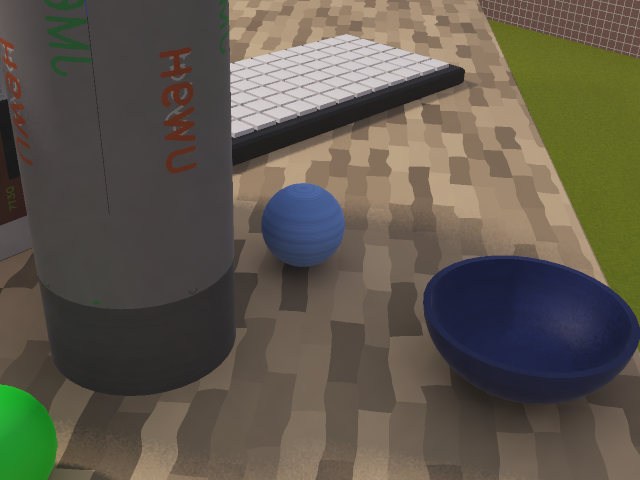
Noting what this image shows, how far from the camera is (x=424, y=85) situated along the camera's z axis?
0.595m

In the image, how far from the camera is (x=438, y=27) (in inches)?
31.07

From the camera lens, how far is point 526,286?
0.339 meters

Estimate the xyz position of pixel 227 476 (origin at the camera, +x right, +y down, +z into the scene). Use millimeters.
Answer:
(-31, 80, 263)

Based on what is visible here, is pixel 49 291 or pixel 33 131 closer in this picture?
pixel 33 131

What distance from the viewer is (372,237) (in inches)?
16.12

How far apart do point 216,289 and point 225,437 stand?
5.5cm

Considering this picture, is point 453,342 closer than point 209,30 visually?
No

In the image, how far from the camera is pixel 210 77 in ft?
0.838

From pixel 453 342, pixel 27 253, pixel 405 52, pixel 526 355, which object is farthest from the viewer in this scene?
pixel 405 52

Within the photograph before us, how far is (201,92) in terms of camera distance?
0.833ft

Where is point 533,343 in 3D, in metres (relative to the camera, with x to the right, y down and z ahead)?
(0.089, 0.043, 0.327)

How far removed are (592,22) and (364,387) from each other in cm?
362.7

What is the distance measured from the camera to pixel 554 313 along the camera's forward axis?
33.4 cm

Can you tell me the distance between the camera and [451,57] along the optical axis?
0.699 meters

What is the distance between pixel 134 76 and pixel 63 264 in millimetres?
76

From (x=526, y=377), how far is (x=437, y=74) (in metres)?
0.383
